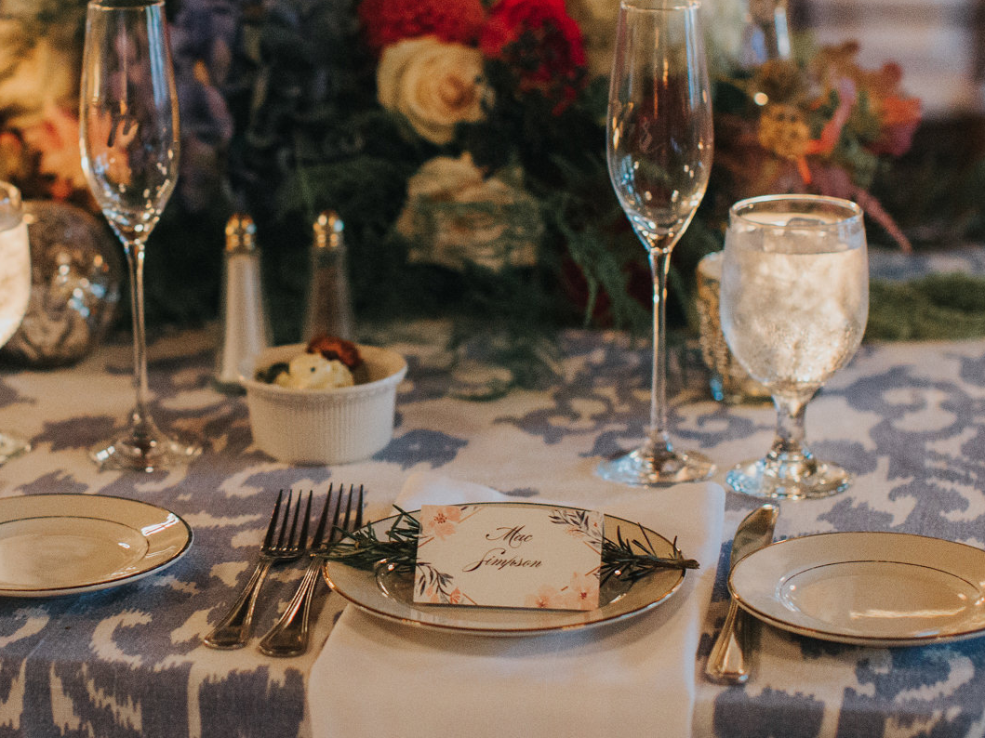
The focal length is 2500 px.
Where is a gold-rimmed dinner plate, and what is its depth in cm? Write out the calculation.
Location: (507, 620)
Edge pixels: (338, 592), (684, 577)
Size in pixels = √((684 − 338)² + (592 − 577)²) = 346 px
True size ≈ 15.8 cm
Distance from the camera = focal length × true size ÷ size in pixels = 2500 × 15.8 ÷ 346 = 114.2 cm
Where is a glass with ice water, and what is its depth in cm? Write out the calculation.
Location: (795, 323)
Edge pixels: (789, 496), (799, 196)
Size in pixels = √((799 − 789)² + (496 − 196)²) = 300 px
True size ≈ 15.1 cm
Distance from the camera = focal length × true size ÷ size in pixels = 2500 × 15.1 ÷ 300 = 125.8 cm
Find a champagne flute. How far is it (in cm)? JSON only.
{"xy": [658, 185], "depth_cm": 128.6}
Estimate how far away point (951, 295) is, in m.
1.56
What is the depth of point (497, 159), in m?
1.54
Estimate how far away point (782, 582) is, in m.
1.16
